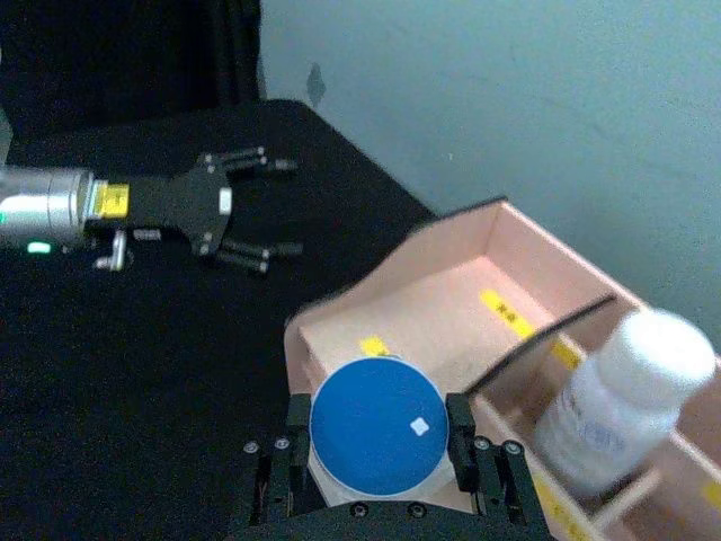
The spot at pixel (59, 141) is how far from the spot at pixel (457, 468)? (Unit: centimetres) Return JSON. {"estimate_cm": 74.2}
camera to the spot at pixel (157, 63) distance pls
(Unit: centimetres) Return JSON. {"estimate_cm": 80.7}
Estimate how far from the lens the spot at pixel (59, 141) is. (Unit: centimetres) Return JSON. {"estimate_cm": 65.2}
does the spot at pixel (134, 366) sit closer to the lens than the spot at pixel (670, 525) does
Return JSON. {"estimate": false}
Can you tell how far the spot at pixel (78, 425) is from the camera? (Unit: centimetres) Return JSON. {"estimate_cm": 33.0}
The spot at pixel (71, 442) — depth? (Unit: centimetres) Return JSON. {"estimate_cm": 32.0}
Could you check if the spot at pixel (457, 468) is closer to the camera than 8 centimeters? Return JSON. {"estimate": false}
